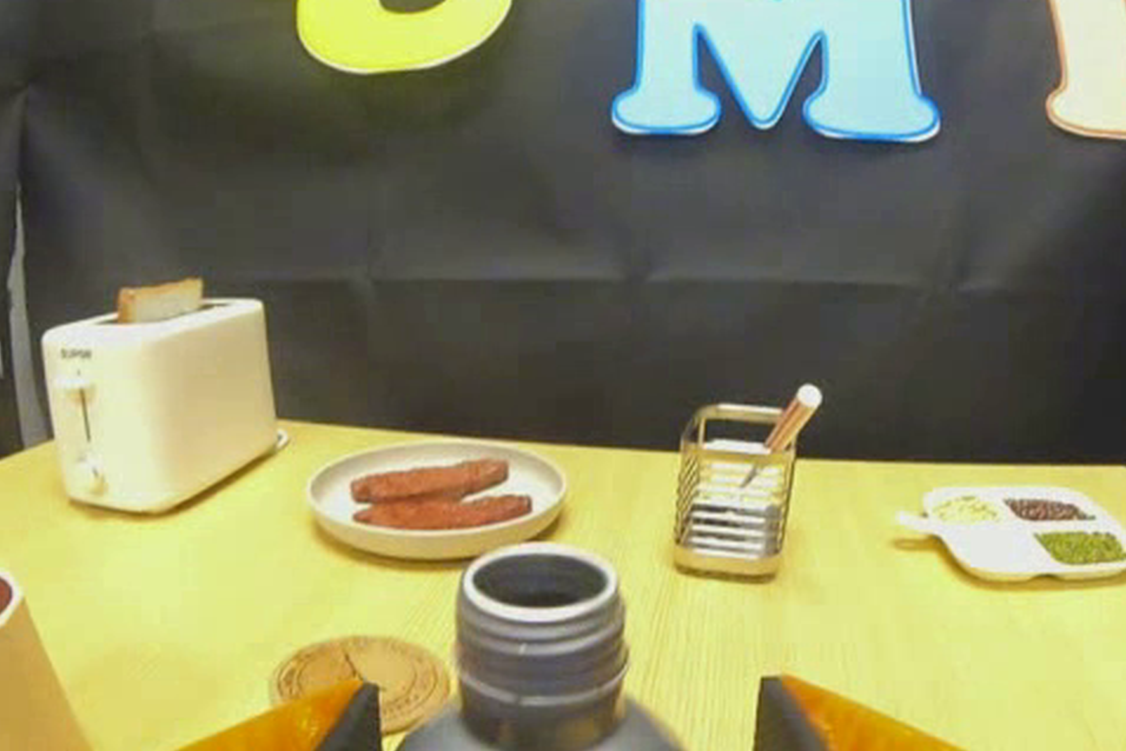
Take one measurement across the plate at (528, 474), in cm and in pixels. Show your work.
Actual size ≈ 18.3 cm
Opposite edges: (307, 500), (564, 500)
Size in pixels = 564 - 307 = 257 px
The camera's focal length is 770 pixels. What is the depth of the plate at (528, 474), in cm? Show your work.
Distance from the camera = focal length × actual size / size in pixels = 770 × 18.3 / 257 = 54.8 cm
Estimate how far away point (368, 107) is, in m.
0.745
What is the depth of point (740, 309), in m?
0.691
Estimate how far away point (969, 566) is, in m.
0.401
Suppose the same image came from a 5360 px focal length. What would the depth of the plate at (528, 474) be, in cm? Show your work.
Distance from the camera = focal length × actual size / size in pixels = 5360 × 18.3 / 257 = 381.7 cm
